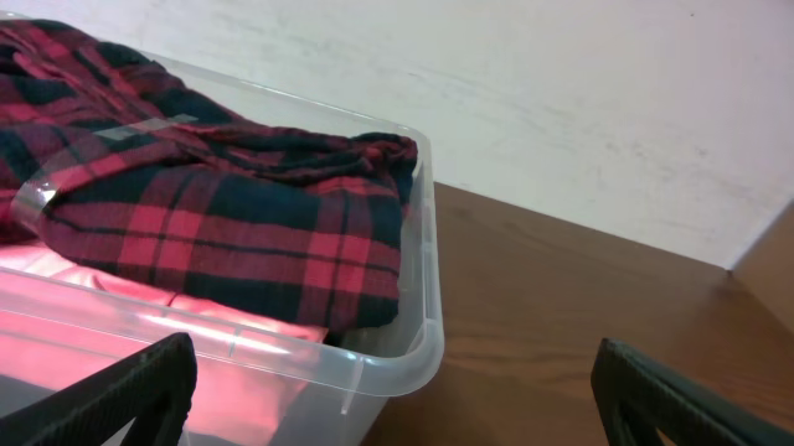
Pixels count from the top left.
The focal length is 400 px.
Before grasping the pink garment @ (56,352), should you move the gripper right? No.
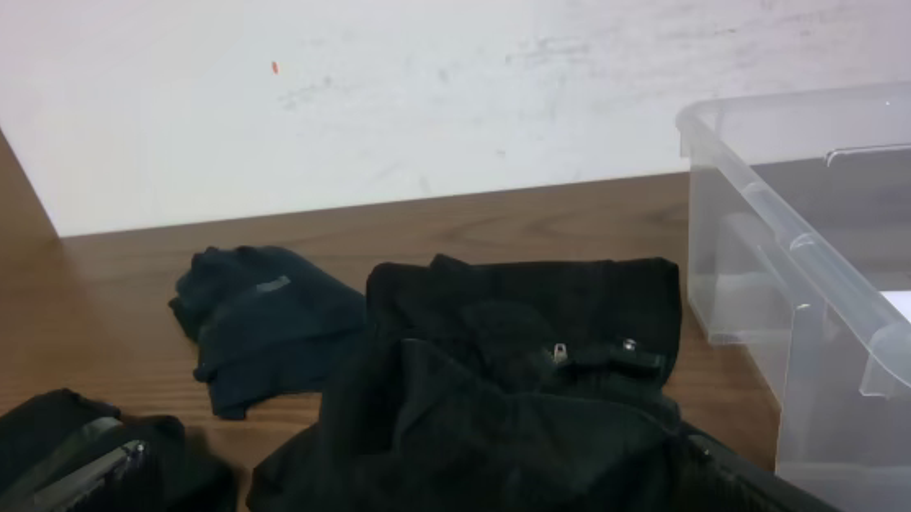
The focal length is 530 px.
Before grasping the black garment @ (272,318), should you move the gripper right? No.
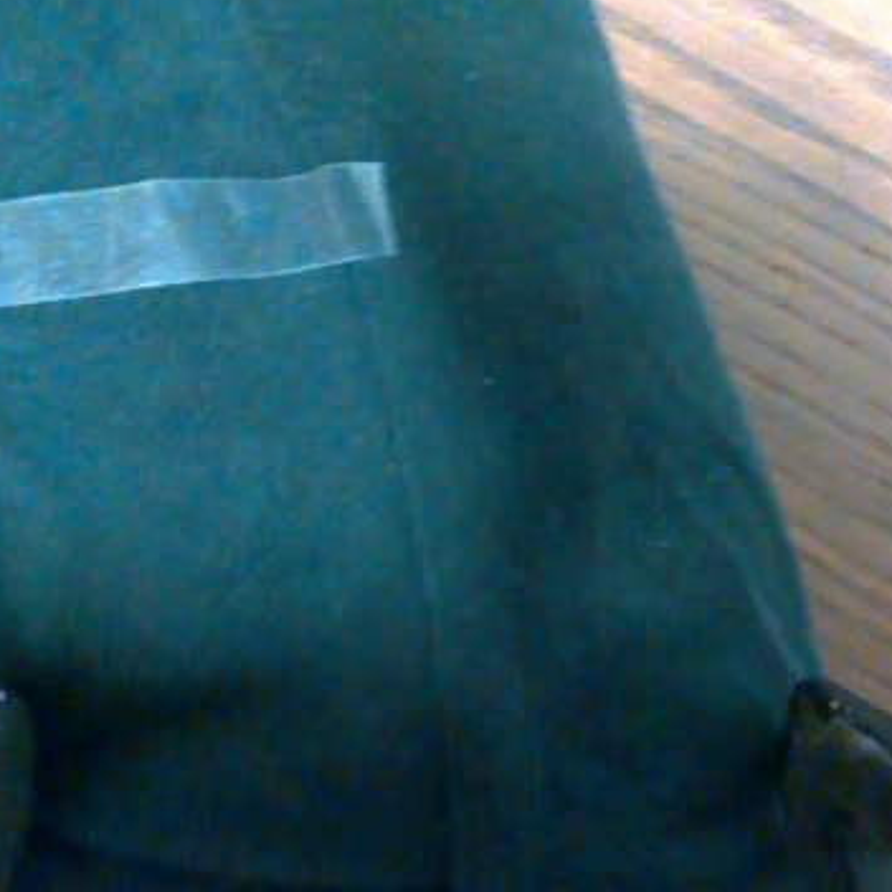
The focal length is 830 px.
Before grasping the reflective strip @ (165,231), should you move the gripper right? No.
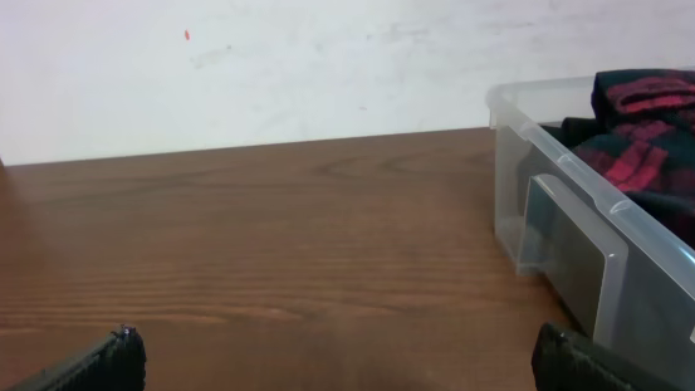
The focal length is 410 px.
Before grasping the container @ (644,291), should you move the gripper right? Yes.
